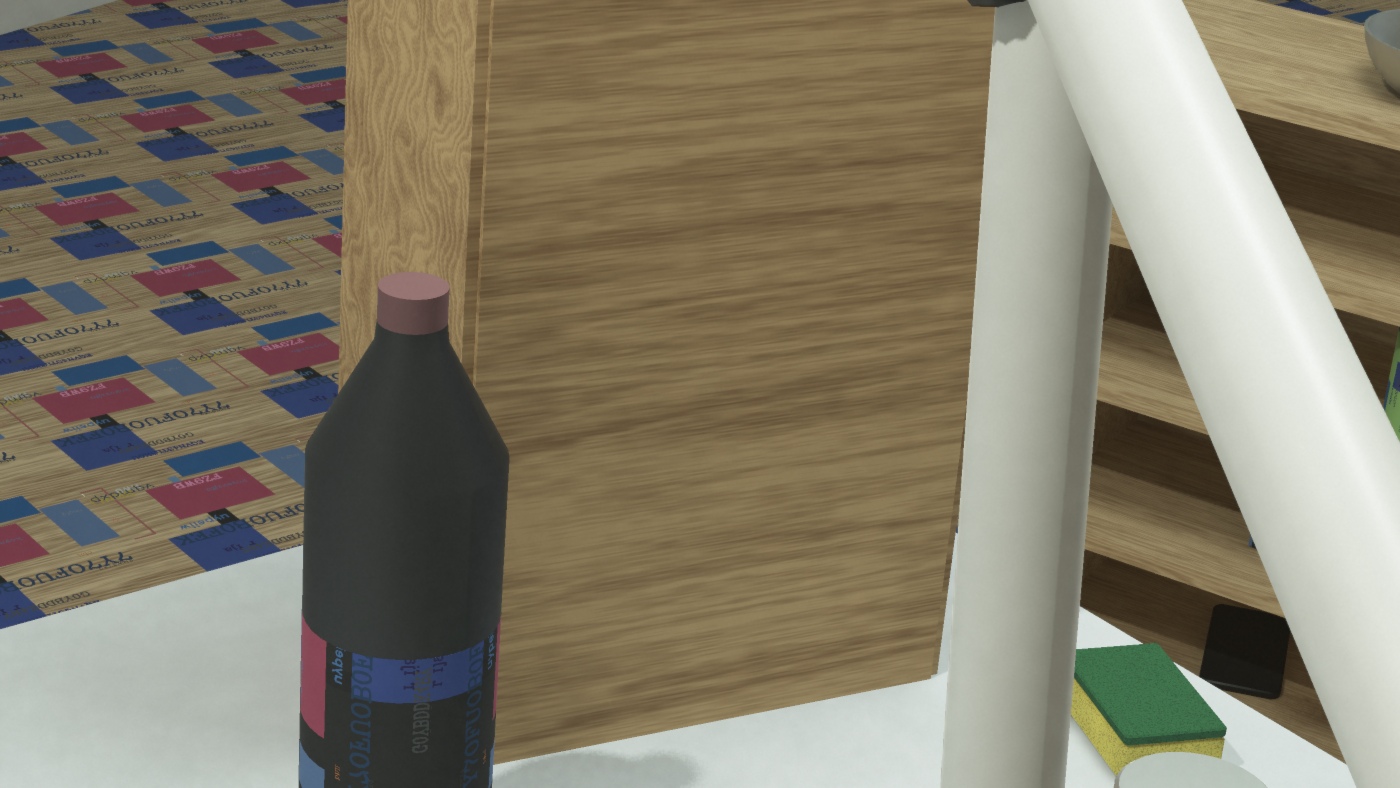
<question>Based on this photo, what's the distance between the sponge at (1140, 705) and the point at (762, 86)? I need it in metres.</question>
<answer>0.40 m</answer>
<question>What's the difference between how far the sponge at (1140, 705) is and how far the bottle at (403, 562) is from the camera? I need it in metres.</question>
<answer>The sponge at (1140, 705) sits 0.28 m further back.</answer>
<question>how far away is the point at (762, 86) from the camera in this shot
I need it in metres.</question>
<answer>It's roughly 1.31 m from the lens.</answer>
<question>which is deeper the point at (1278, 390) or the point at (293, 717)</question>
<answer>The point at (293, 717), it's more distant.</answer>
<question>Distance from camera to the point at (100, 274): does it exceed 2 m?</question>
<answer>yes</answer>
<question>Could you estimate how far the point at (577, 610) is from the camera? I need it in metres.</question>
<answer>Maybe 1.39 m.</answer>
